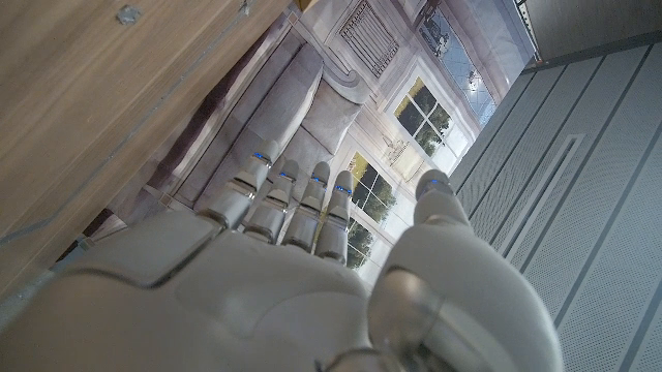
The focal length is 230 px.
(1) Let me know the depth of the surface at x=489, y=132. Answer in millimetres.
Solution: around 1891 millimetres
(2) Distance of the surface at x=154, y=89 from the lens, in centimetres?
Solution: around 31.6 centimetres
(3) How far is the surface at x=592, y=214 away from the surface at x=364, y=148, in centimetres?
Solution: around 125.6 centimetres
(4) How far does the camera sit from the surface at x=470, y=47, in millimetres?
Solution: around 920 millimetres
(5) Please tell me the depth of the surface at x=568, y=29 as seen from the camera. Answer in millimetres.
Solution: around 1621 millimetres
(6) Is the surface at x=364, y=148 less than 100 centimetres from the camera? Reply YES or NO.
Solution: YES
